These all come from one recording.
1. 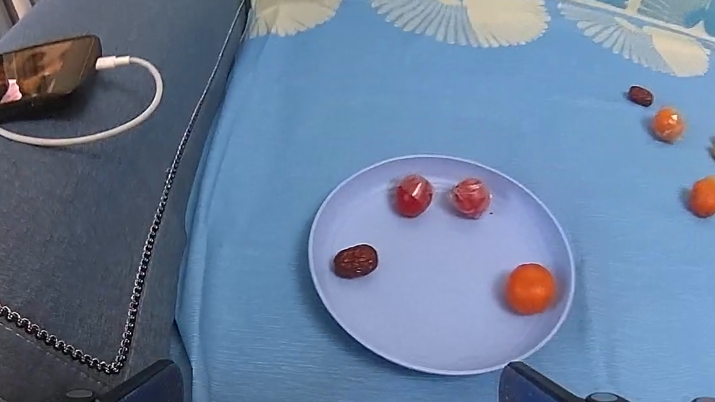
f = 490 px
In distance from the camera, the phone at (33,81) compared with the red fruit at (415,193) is closer.
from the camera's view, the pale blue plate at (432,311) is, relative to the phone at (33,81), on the right.
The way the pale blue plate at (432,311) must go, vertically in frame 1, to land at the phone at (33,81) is up.
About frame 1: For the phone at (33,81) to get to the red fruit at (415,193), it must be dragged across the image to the right.
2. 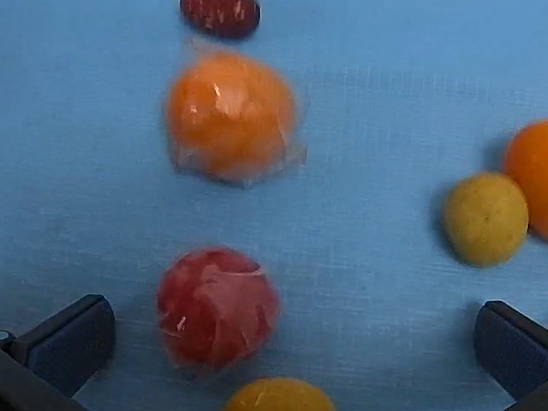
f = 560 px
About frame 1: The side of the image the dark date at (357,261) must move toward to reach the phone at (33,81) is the left.
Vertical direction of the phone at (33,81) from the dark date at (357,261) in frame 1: up
